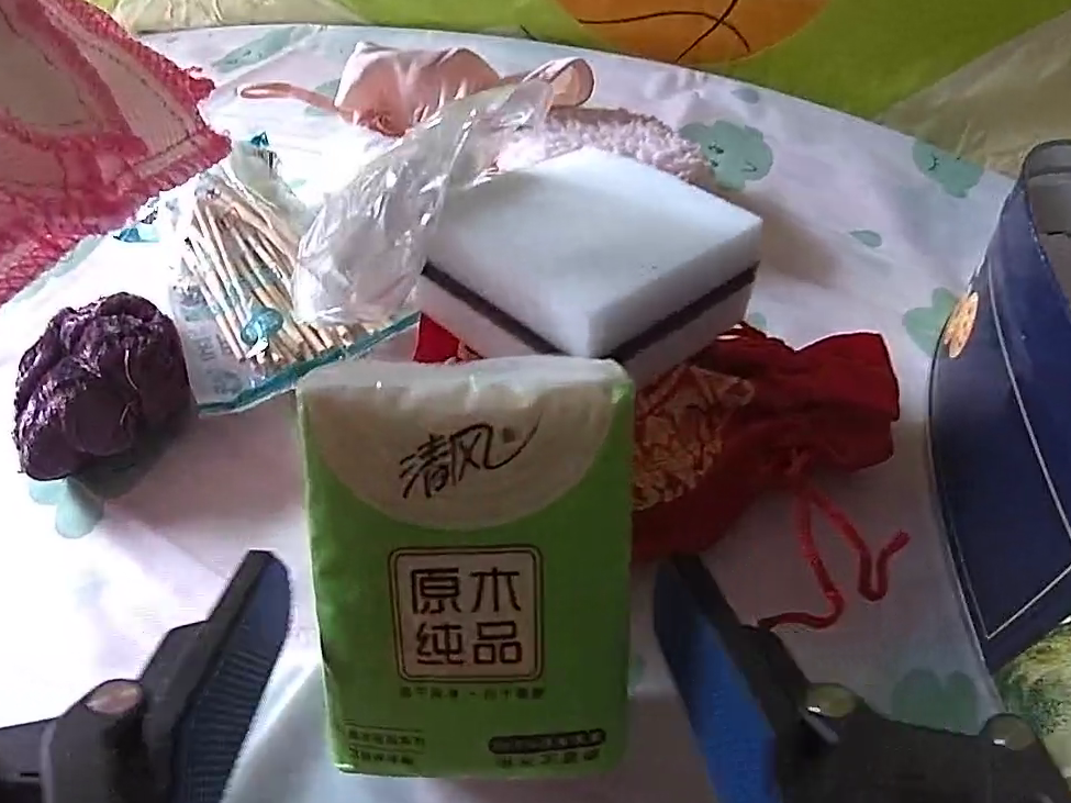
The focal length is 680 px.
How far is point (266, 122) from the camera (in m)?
0.307
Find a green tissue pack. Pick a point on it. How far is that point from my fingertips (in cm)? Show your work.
Where the fingertips would meet: pixel (473, 573), depth ≈ 12.9 cm
Green tissue pack: pixel (469, 495), depth ≈ 9.1 cm
Forward = object depth - fingertip depth = 9.1 - 12.9 = -3.8 cm
Right of the fingertips ≈ -0.1 cm
Down from the fingertips ≈ -2.2 cm
Distance = sqrt(forward^2 + right^2 + down^2) = sqrt((-3.8)^2 + (-0.1)^2 + (-2.2)^2) = 4.4 cm
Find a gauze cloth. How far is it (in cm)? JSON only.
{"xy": [18, 138], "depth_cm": 11.0}
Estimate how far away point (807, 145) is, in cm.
27.7
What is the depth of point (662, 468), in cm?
12.6
